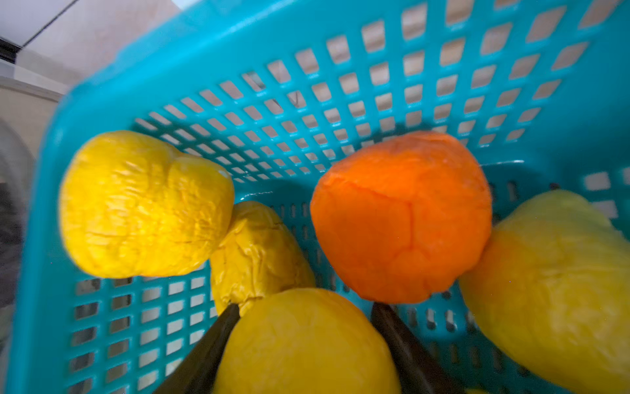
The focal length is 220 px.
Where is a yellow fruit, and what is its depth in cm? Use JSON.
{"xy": [147, 199], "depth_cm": 8.2}
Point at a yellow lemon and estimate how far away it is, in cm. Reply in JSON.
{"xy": [545, 289], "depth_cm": 6.5}
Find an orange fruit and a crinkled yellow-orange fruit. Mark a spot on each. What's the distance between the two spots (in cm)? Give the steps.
Orange fruit: pixel (401, 204), depth ≈ 7.3 cm
Crinkled yellow-orange fruit: pixel (259, 264), depth ≈ 11.4 cm
Difference in the image plane ≈ 6.4 cm
Depth difference = 11.4 − 7.3 = 4.1 cm
Total distance = √(difference in the image plane² + depth difference²) = √(6.4² + 4.1²) = 7.6 cm
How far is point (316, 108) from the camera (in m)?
0.091
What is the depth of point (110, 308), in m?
0.114
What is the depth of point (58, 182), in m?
0.104
